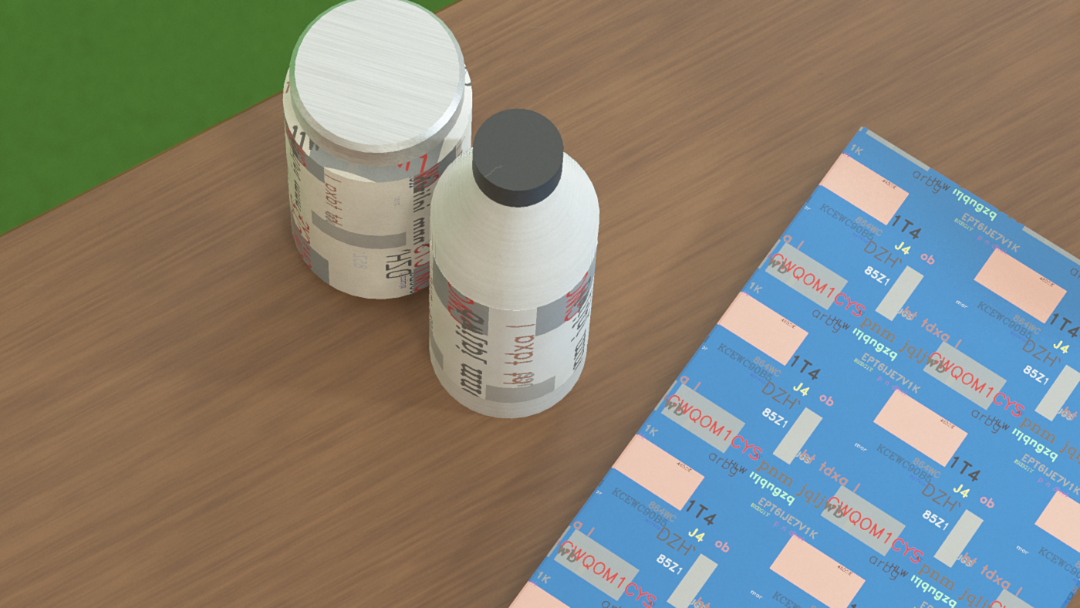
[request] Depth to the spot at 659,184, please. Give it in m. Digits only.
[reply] 1.54
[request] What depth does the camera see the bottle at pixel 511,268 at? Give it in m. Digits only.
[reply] 1.39
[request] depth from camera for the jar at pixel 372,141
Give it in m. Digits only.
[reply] 1.40
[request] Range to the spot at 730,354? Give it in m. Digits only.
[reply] 1.48
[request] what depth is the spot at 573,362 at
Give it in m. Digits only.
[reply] 1.48
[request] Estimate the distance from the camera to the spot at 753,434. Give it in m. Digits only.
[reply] 1.47
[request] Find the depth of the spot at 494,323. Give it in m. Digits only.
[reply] 1.42
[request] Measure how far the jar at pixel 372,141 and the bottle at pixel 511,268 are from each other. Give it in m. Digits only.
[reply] 0.07
